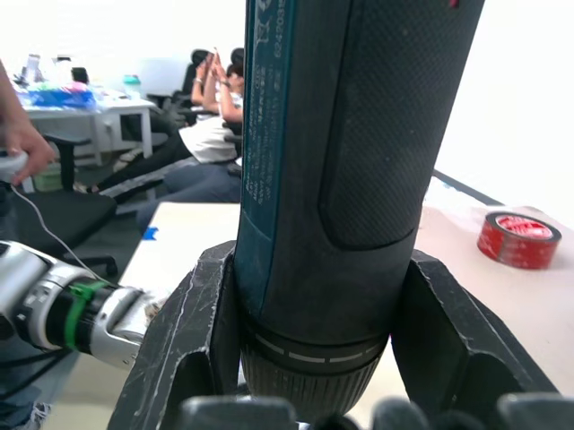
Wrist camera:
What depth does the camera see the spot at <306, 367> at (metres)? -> 0.074 m
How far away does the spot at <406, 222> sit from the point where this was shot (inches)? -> 2.5 in
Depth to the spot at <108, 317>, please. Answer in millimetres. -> 260 mm
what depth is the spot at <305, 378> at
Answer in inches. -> 3.0 in
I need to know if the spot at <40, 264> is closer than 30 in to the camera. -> Yep
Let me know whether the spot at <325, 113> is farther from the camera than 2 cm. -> Yep
